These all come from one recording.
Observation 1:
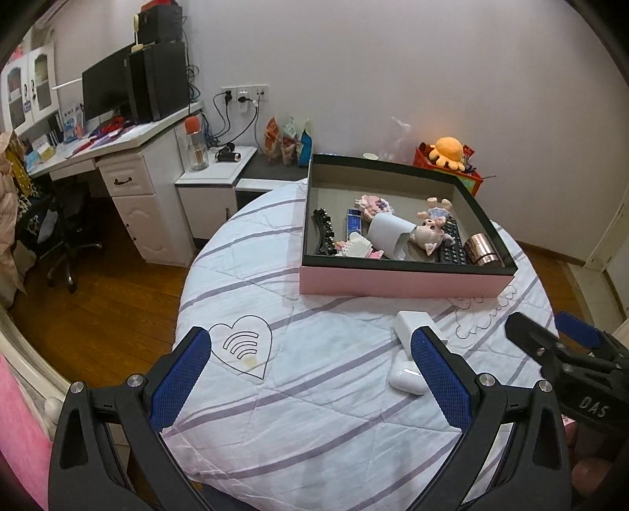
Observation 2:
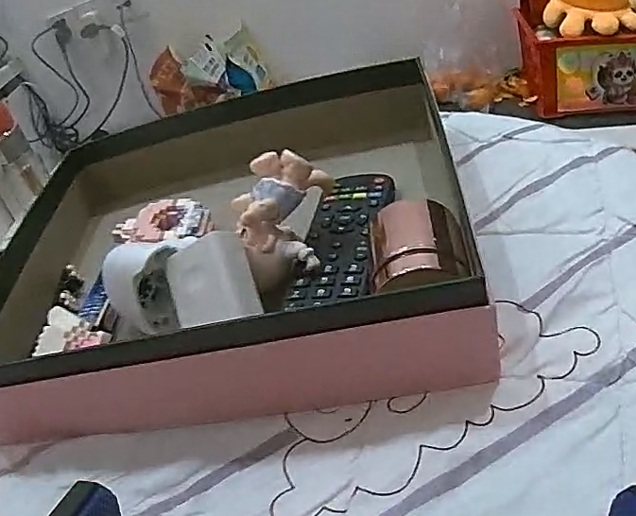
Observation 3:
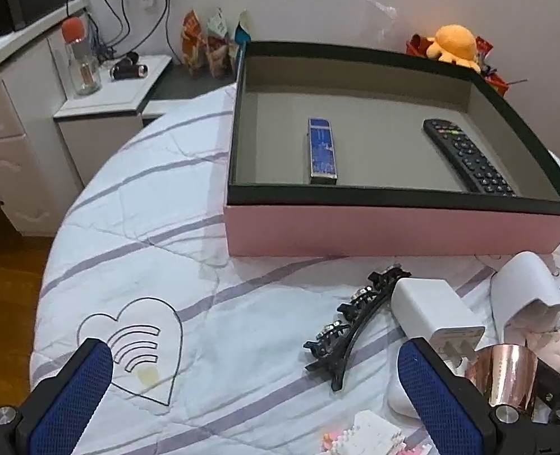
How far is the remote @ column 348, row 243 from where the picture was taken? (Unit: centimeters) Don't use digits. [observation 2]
Thirty-one centimetres
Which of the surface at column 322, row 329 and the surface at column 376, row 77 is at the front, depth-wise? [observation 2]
The surface at column 322, row 329
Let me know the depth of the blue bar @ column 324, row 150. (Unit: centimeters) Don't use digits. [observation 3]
Twenty-seven centimetres
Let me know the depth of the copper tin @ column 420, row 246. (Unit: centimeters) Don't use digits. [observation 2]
Twenty-five centimetres
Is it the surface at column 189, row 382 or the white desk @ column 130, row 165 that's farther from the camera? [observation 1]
The white desk @ column 130, row 165
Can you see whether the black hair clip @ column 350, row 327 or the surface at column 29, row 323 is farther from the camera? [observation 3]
The surface at column 29, row 323
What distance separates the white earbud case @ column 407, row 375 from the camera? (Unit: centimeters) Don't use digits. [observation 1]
Nineteen centimetres
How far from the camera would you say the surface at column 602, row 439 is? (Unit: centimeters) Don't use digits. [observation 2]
Twenty centimetres
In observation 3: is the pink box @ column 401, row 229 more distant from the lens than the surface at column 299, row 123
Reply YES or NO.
NO
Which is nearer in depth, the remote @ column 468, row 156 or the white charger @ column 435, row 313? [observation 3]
The white charger
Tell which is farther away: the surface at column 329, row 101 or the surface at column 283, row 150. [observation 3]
The surface at column 329, row 101
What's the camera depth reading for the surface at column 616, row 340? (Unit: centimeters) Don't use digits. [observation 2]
Twenty-four centimetres
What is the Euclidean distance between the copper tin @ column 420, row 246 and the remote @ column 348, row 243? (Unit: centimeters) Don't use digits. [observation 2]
Seven centimetres
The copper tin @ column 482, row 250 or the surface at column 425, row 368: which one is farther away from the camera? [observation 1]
The copper tin @ column 482, row 250
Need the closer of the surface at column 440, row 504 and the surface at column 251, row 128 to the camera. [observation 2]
The surface at column 440, row 504
